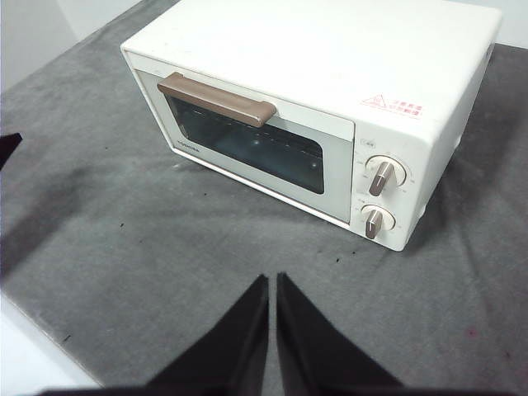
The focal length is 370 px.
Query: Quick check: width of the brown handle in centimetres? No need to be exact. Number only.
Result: 2
